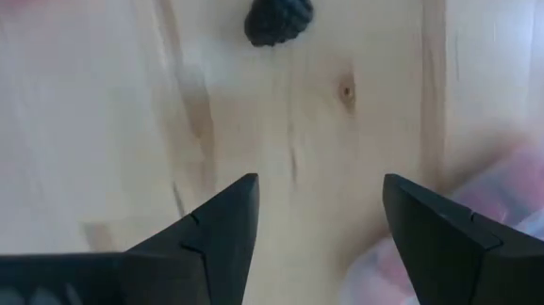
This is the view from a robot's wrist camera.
### In a horizontally flipped copy of this photo, which side of the tupperware would the blackberry be on: left or right?
right

### Project the centers of the tupperware and the blackberry onto the image's horizontal axis. Which end of the resulting interval, right or left, comes from the tupperware?
right

### In a camera coordinate system whose z axis points into the scene, would the blackberry sit at a higher z than the tupperware?
no

### Dragging both straight at the camera, does the tupperware reach it after the blackberry?
yes

